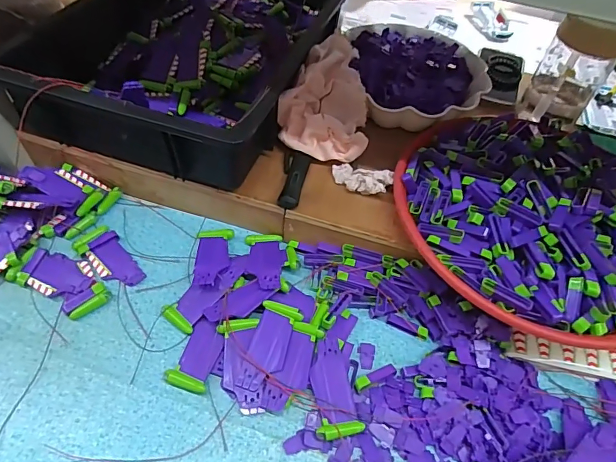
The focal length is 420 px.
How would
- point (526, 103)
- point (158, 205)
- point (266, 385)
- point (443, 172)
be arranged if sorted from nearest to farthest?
1. point (266, 385)
2. point (443, 172)
3. point (158, 205)
4. point (526, 103)

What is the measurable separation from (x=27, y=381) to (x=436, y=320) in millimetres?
405

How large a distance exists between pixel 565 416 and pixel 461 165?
0.276 metres

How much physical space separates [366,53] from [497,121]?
193 millimetres

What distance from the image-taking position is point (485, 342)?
0.423 m

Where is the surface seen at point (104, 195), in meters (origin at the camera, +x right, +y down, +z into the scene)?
(-0.251, -0.043, 0.517)

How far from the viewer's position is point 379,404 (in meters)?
0.397

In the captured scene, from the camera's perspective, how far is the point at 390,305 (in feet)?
1.488

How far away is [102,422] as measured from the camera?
0.378m

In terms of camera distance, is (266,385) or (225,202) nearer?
(266,385)

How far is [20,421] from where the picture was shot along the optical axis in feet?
1.226

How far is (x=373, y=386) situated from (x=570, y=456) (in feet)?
0.574

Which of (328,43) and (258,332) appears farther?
(328,43)

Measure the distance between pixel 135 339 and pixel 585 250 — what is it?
17.93 inches

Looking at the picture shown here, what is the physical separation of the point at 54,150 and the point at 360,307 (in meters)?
0.416

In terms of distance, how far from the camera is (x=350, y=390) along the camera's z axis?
1.318 feet

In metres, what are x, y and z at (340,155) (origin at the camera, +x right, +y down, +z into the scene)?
(0.039, -0.091, 0.504)

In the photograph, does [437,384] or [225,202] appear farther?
[225,202]

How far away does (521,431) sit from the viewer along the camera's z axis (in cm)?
38.8

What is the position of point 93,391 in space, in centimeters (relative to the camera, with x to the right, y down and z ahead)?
(-20.2, 15.1, 39.3)

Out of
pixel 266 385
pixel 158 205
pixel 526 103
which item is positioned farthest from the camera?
pixel 526 103

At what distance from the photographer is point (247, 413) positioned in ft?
1.275

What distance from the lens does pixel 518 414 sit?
39.5cm
